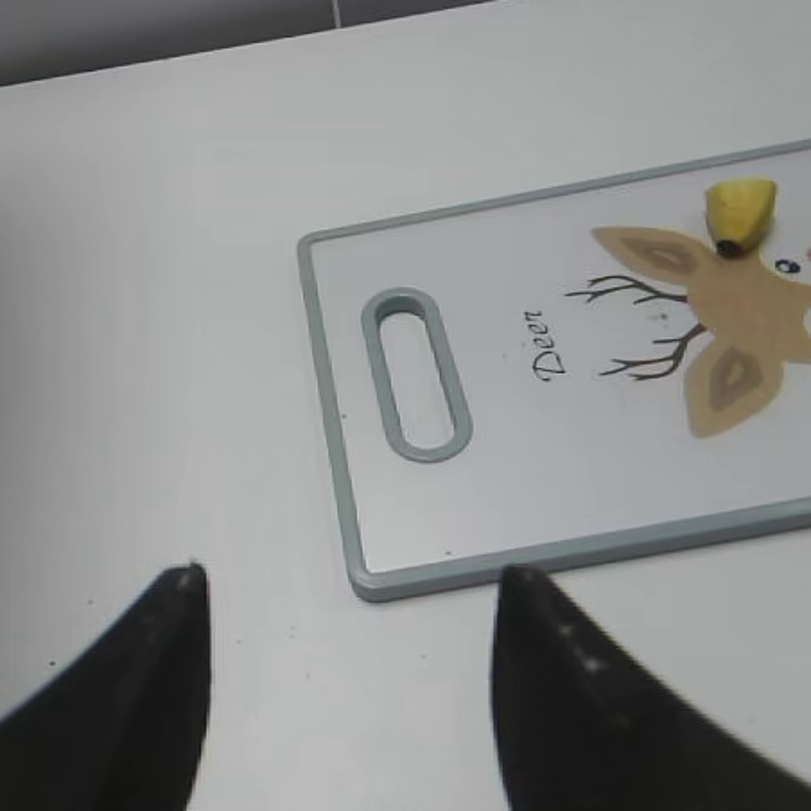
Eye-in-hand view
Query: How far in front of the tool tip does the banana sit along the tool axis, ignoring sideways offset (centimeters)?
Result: 33.9 centimeters
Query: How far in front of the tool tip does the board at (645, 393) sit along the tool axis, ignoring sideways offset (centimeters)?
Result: 27.6 centimeters
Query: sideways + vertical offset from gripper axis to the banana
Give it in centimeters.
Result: 19.6 centimeters right and 0.7 centimeters up
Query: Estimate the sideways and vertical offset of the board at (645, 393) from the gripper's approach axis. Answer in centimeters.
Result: 13.8 centimeters right and 6.7 centimeters down
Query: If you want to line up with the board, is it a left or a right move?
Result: right
